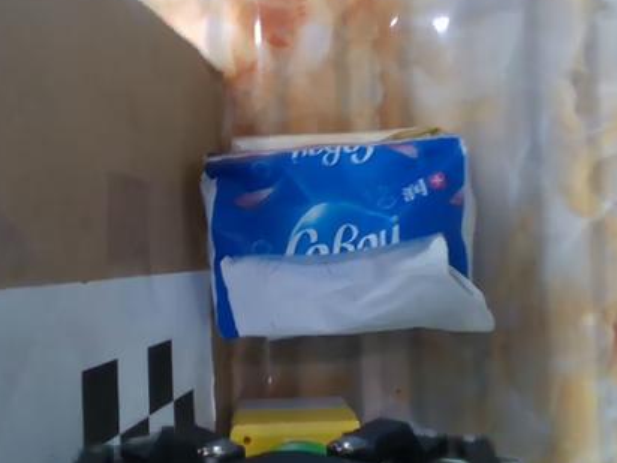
Q1. quick check: the spot at (51, 101) or the spot at (208, 364) closer to cam? Reply in plain English.
A1. Of the spot at (208, 364) and the spot at (51, 101), the one nearer the lens is the spot at (51, 101).

Q2. Which one is closer to the lens, the spot at (375, 342) or the spot at (105, 424), in this image? Reply in plain English.
A2. Between the spot at (375, 342) and the spot at (105, 424), the one more in the foreground is the spot at (105, 424).

Q3. How far back from the lens is the spot at (421, 48)? Give it in inches. No need to be exact. Reply in plain English.
A3. From the viewpoint of this photo, the spot at (421, 48) is 17 inches away.

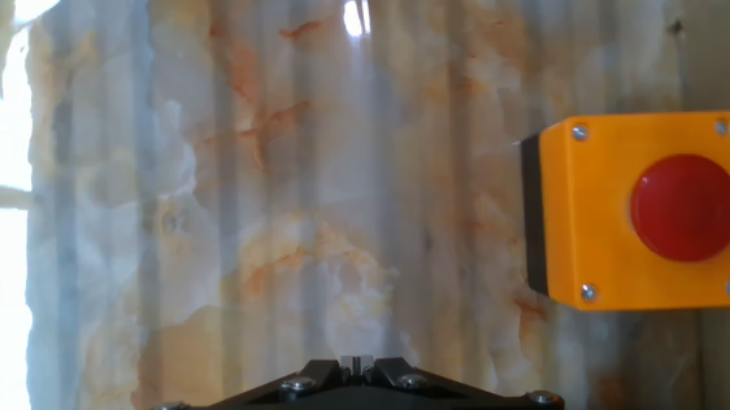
Q4. quick check: the spot at (225, 203) or the spot at (583, 151) closer to cam? Reply in plain English.
A4. Of the spot at (583, 151) and the spot at (225, 203), the one nearer the lens is the spot at (583, 151).

Q5. How far back from the lens is the spot at (138, 221)? Give it in inches. No need to be exact. Reply in plain English.
A5. From the viewpoint of this photo, the spot at (138, 221) is 12 inches away.

